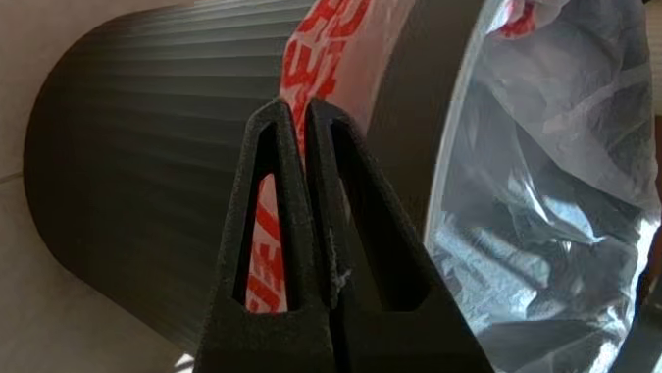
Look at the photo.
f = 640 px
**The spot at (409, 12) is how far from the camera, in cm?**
15.0

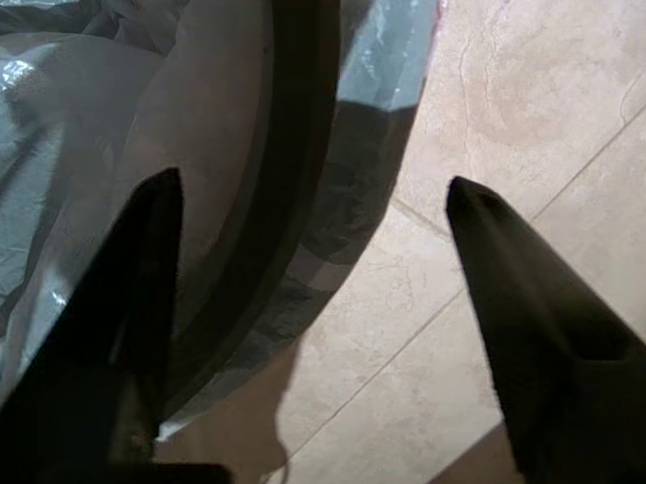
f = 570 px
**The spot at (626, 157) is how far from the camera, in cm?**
49.9

